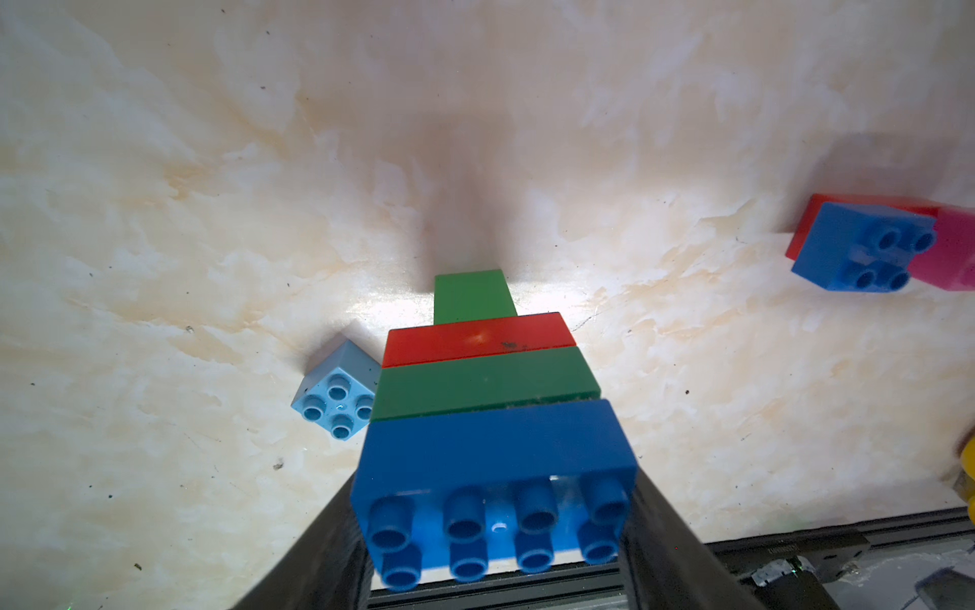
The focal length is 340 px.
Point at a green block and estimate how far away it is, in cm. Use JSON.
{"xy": [546, 375], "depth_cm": 10.0}
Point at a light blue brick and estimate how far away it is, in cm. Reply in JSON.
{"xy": [336, 392], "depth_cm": 15.5}
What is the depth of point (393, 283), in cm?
15.6
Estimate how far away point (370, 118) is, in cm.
12.6
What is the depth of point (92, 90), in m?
0.111
